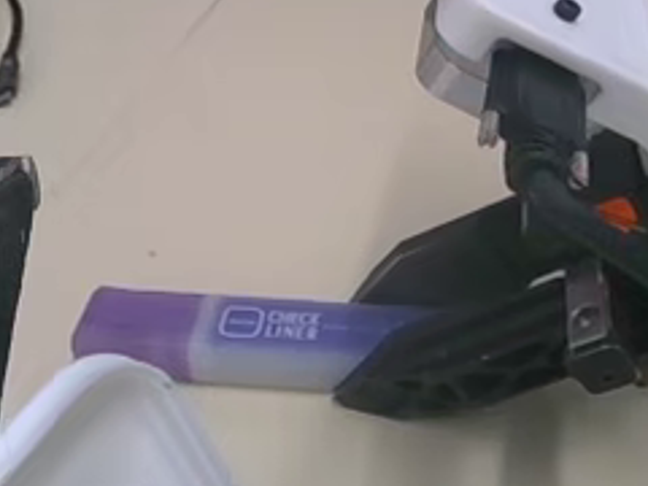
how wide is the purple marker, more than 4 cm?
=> No.
